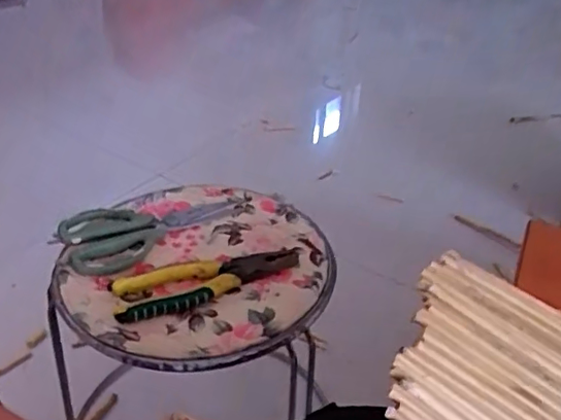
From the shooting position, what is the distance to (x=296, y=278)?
24.63 inches

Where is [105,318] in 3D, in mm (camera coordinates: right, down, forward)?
(-165, 102, 567)

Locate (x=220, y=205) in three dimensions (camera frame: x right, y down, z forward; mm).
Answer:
(-75, -6, 743)

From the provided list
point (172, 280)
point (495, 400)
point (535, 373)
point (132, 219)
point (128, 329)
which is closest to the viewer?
point (495, 400)

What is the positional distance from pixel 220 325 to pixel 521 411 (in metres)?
0.284

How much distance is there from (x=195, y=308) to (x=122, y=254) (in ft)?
0.392

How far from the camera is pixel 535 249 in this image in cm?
79.3

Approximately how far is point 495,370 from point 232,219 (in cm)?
39.1

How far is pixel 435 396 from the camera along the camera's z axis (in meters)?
0.347

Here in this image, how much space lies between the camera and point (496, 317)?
45.1 cm

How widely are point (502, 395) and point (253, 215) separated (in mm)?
401

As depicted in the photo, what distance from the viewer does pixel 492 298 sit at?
469mm

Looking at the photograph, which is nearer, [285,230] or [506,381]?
[506,381]

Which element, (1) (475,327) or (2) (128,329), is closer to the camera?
(1) (475,327)

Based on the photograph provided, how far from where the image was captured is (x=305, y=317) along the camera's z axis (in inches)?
23.11

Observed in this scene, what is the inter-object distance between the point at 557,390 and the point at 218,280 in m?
0.318

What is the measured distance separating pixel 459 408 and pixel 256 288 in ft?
0.964

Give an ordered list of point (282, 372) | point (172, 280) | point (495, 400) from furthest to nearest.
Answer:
1. point (282, 372)
2. point (172, 280)
3. point (495, 400)

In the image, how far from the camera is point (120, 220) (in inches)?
27.35

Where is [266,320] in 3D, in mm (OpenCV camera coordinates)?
(-13, 106, 574)

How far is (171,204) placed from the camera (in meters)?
0.742

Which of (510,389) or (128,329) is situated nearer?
(510,389)

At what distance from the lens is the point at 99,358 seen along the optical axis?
0.979m
